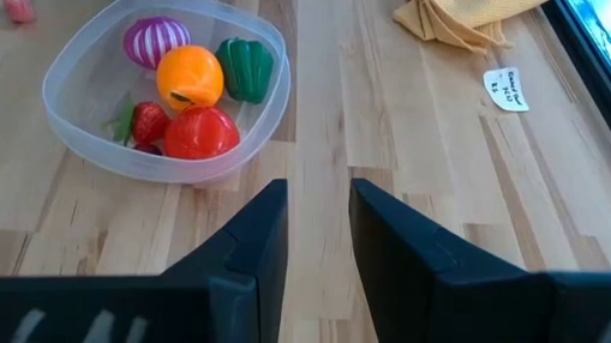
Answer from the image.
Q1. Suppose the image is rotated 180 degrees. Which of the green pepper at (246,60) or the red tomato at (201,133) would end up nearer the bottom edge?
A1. The green pepper.

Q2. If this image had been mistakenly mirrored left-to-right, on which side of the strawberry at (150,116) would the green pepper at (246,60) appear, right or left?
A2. Left.

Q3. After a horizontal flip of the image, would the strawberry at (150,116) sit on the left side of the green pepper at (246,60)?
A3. No.

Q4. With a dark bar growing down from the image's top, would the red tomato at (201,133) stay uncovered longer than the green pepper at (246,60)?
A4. Yes.

